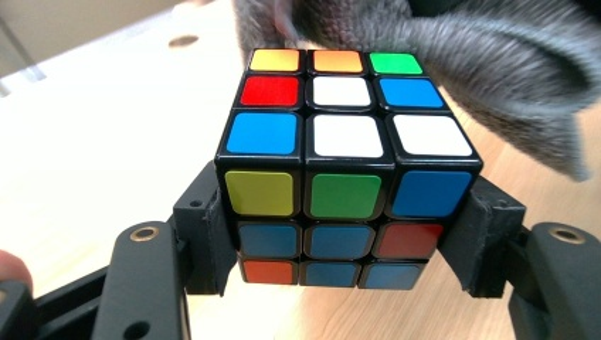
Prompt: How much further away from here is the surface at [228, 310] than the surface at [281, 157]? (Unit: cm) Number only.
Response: 11.5

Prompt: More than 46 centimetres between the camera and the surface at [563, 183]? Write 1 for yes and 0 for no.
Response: 0

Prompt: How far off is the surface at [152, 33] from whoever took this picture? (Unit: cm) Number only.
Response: 48.7

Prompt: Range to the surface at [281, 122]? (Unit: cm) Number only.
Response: 6.8

